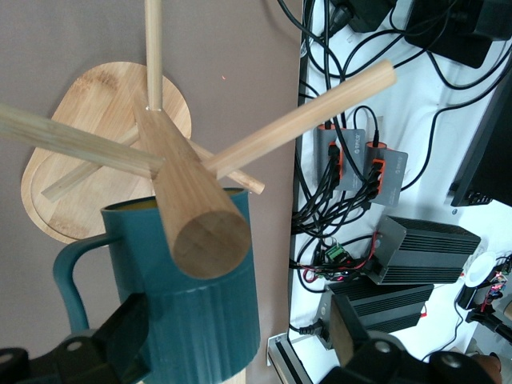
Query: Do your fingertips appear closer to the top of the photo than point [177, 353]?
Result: Yes.
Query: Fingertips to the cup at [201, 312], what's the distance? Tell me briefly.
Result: From the end effector fingertips to the cup at [201, 312] it is 26 mm.
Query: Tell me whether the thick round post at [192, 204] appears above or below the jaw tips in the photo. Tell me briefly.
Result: In the photo, the thick round post at [192, 204] is above the jaw tips.
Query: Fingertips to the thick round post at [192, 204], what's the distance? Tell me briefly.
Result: From the end effector fingertips to the thick round post at [192, 204] it is 95 mm.
